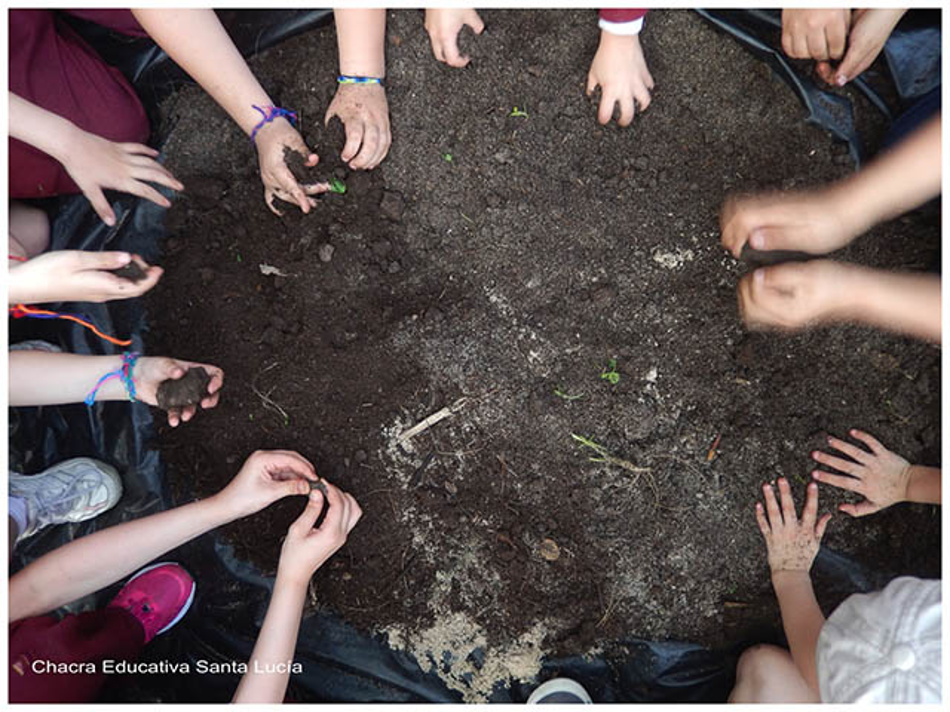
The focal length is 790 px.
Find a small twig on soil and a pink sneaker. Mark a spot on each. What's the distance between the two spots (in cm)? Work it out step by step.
Small twig on soil: pixel (432, 420), depth ≈ 101.1 cm
Pink sneaker: pixel (158, 597), depth ≈ 102.8 cm
Gap across the image ≈ 42.4 cm
Depth gap = 102.8 − 101.1 = 1.7 cm
Total distance = √(gap across the image² + depth gap²) = √(42.4² + 1.7²) = 42.4 cm
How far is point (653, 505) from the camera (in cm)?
100.0
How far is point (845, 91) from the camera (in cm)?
99.1
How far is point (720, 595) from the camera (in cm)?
100.7
